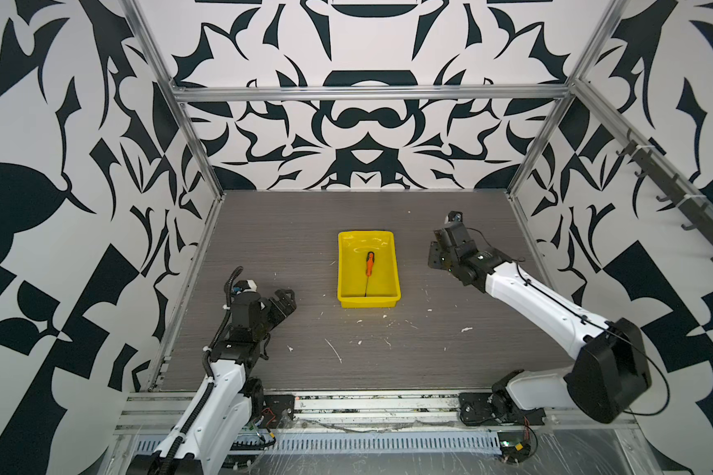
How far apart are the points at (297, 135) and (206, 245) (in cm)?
51.0
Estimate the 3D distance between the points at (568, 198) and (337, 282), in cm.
76.9
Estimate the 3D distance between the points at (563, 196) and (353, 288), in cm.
72.9
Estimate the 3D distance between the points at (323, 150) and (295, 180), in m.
0.182
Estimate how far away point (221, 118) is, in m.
1.031
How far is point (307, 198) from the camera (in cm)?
126.5
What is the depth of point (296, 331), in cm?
89.0
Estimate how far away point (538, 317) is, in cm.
50.3
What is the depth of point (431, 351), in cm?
85.0
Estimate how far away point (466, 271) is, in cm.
59.8
